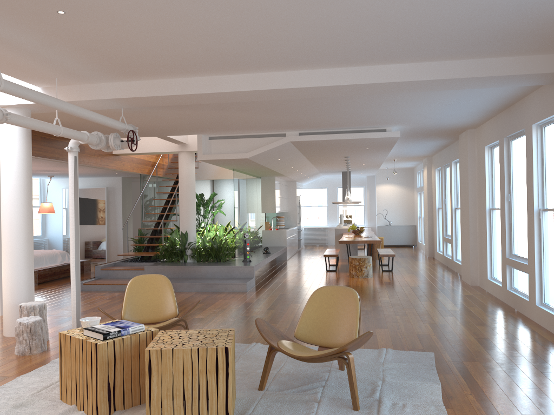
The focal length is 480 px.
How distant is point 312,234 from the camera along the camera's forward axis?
17.9 metres

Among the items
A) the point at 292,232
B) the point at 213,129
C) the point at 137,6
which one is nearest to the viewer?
the point at 137,6

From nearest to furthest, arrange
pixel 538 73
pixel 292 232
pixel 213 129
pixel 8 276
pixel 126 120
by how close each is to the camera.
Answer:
pixel 538 73, pixel 8 276, pixel 126 120, pixel 213 129, pixel 292 232

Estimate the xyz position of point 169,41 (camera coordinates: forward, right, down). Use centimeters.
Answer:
(395, -89, -137)

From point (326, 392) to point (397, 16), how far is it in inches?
112

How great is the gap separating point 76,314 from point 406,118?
17.0 feet

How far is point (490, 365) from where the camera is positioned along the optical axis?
4189 mm

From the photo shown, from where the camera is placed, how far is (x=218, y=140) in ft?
27.5

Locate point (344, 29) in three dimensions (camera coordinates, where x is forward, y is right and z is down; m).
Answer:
(3.77, 0.53, -1.40)

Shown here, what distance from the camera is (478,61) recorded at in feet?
15.1

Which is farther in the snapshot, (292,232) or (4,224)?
(292,232)

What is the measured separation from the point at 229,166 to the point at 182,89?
4.65 metres

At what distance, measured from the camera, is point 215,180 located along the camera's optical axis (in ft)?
45.7

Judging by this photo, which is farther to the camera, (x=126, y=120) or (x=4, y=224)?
(x=126, y=120)

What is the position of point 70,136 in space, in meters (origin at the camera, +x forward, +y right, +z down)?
(5.15, -2.21, -0.76)

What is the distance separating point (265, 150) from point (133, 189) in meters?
7.60

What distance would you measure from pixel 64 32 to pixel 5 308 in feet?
11.1

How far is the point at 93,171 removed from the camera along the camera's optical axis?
1119 centimetres

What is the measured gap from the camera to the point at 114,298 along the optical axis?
7.78 meters

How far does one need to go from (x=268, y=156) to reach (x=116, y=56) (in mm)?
4686

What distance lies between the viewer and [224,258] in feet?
30.6

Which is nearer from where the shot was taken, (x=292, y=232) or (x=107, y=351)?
(x=107, y=351)

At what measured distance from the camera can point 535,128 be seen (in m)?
5.64
